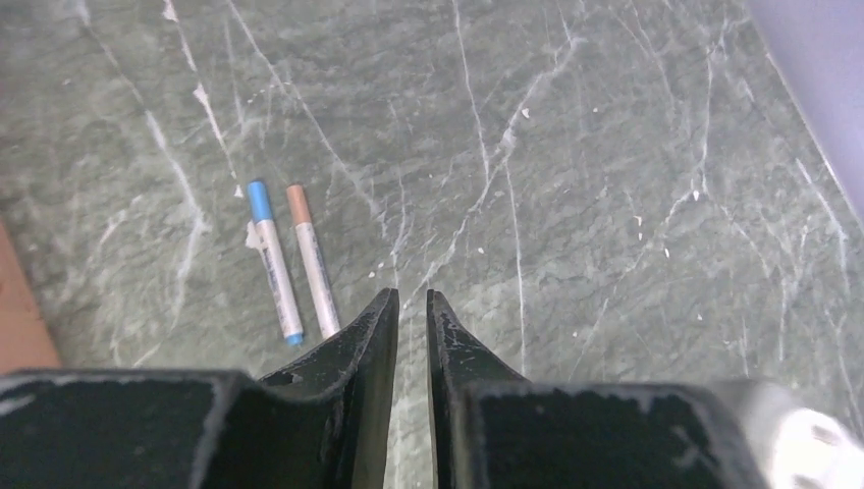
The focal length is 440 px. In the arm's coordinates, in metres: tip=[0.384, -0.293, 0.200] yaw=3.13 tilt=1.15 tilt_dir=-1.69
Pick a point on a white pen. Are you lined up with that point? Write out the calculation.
White pen: at (262, 214)
Going straight down, the gripper lands at: (361, 332)
Offset right in the image ≈ -0.078 m
Offset up in the image ≈ 0.082 m
Image right, in the arm's axes = (cos(yaw), sin(yaw)) = (cos(3.13), sin(3.13)) = (-1.000, 0.012)
Image up, in the arm's axes = (-sin(yaw), cos(yaw)) = (-0.012, -1.000)
Move = offset right × image right + offset up × image up = -0.078 × (-1.000, 0.012) + 0.082 × (-0.012, -1.000) = (0.077, -0.083) m
New position = tip + move = (0.384, -0.293) + (0.077, -0.083) = (0.461, -0.376) m
Distance to move = √(0.077² + (-0.083)²) = 0.113 m
Lined up (within 0.02 m)? 0.113 ≥ 0.02, so no
